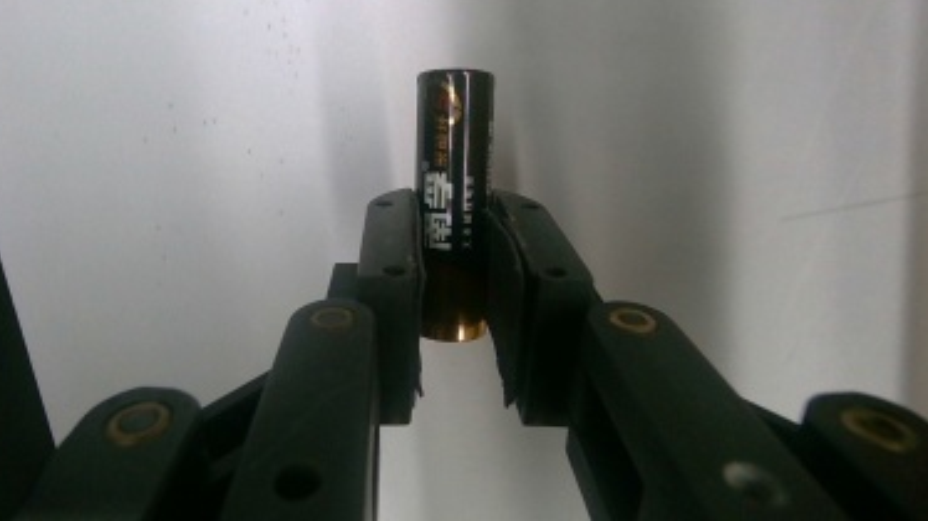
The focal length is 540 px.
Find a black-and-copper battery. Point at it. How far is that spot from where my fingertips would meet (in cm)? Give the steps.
Where the fingertips would meet: at (451, 254), depth: about 11.2 cm
Black-and-copper battery: at (455, 93), depth: about 8.7 cm
Forward = object depth - fingertip depth = 8.7 - 11.2 = -2.5 cm
Right of the fingertips: about -0.1 cm
Down from the fingertips: about -2.8 cm
Straight-line distance = sqrt(forward^2 + right^2 + down^2) = sqrt((-2.5)^2 + (-0.1)^2 + (-2.8)^2) = 3.8 cm
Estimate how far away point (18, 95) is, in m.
0.133
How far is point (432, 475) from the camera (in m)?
0.157
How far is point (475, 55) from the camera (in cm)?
13.8
